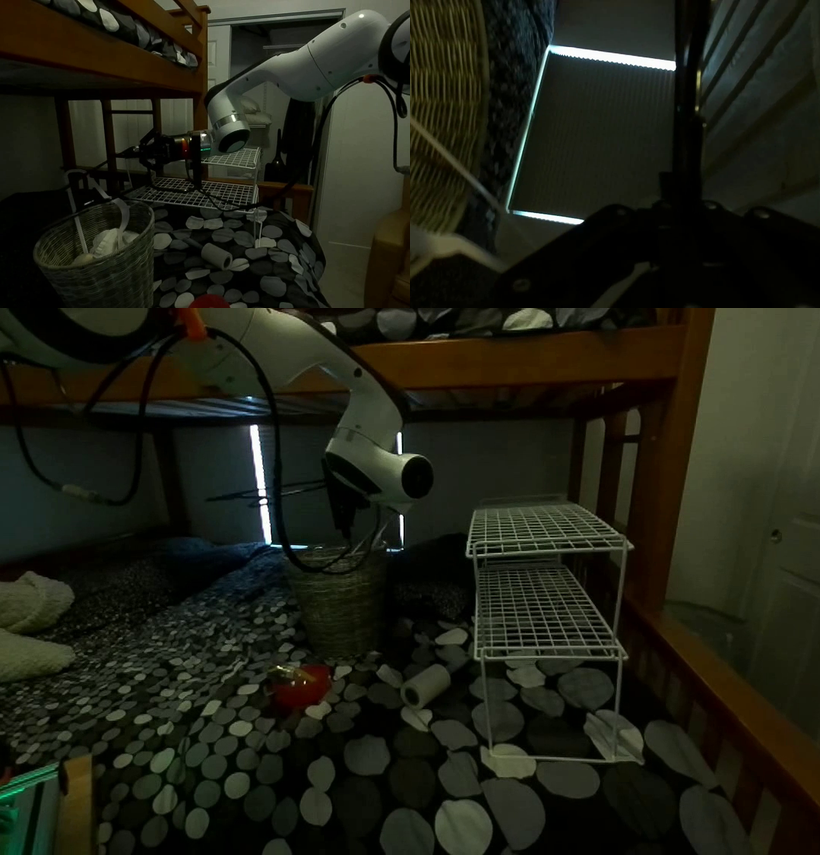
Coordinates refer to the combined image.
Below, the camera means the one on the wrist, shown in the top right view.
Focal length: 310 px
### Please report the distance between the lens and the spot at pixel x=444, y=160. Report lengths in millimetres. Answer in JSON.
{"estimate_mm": 333}

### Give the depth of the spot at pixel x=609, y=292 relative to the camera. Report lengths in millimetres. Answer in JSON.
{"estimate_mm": 114}

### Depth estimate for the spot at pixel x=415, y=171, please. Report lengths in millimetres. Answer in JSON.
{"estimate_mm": 317}

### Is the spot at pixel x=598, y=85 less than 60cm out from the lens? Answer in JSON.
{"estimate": false}

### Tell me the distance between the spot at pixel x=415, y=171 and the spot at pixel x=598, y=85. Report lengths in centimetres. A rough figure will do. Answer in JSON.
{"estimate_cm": 99}

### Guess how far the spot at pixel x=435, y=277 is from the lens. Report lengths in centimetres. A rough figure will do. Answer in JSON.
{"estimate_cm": 53}

